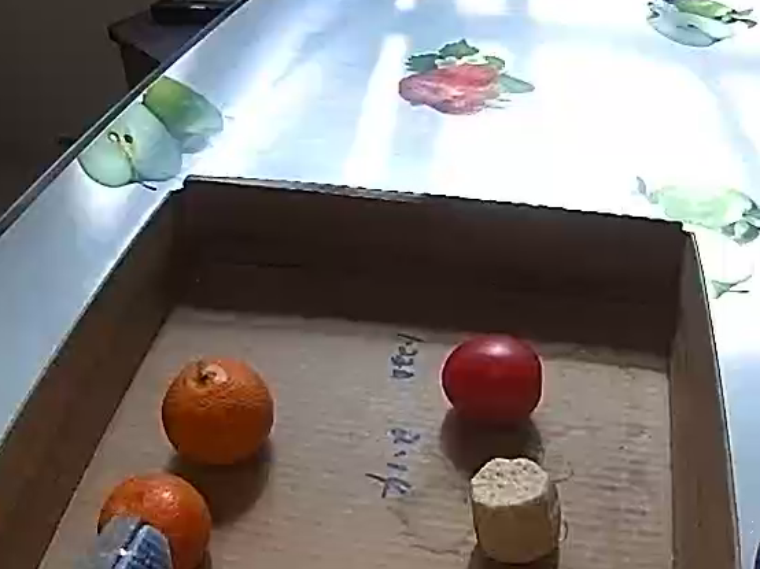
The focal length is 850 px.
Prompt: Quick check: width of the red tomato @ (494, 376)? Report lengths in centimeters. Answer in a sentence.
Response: Measured across, the red tomato @ (494, 376) comes to 3.2 centimeters.

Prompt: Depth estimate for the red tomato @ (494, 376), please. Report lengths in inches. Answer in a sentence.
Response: Looking through the camera, the red tomato @ (494, 376) is about 10.4 inches away.

